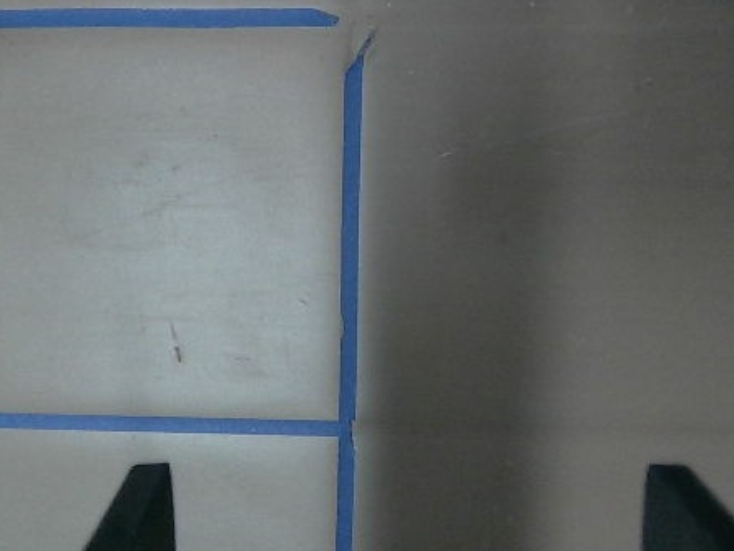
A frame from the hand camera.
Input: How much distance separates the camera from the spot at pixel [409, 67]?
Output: 420 millimeters.
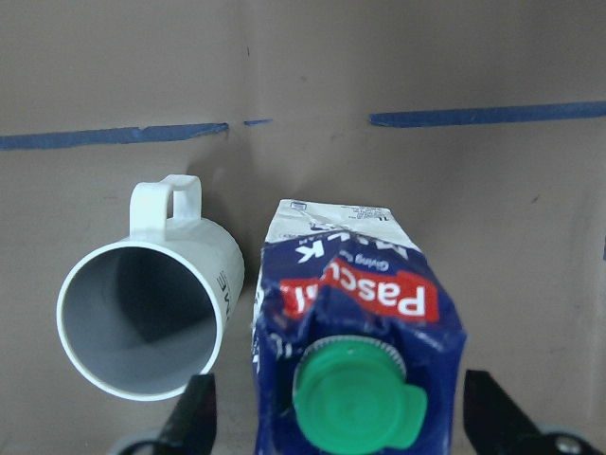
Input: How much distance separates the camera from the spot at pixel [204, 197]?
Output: 295 millimeters.
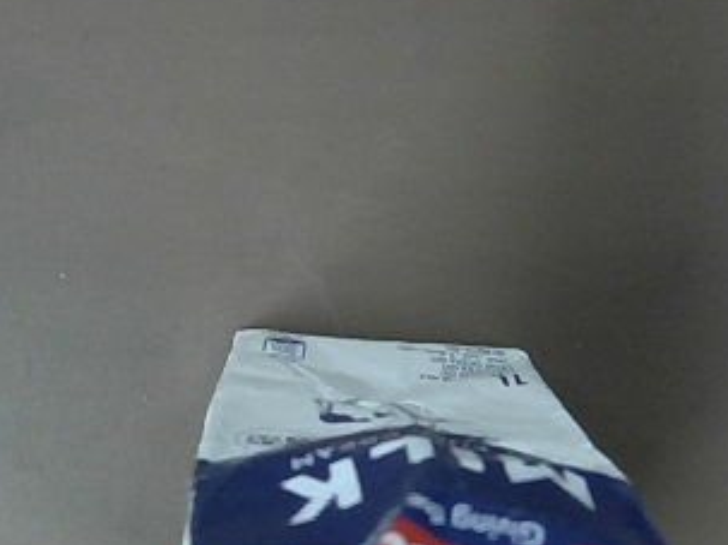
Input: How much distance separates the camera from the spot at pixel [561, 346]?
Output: 287 millimeters.
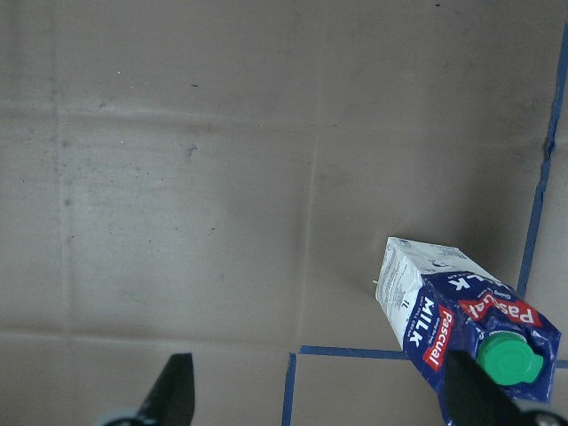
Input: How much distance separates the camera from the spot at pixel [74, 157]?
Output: 407 millimeters.
